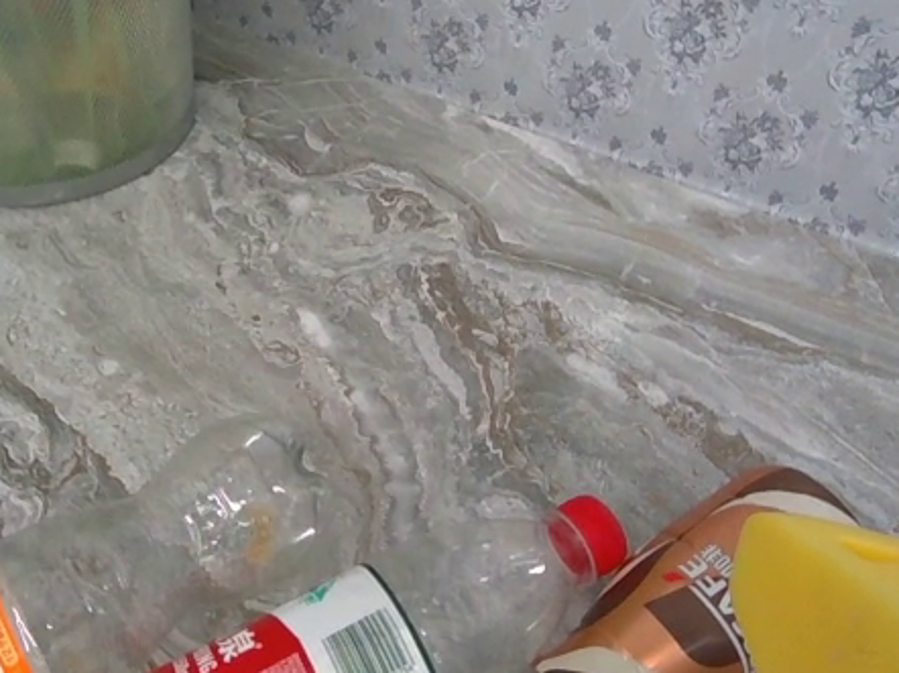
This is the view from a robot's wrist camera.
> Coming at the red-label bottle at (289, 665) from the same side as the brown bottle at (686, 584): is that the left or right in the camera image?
Right.
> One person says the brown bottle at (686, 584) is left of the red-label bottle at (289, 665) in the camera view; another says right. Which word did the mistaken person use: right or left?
Left.
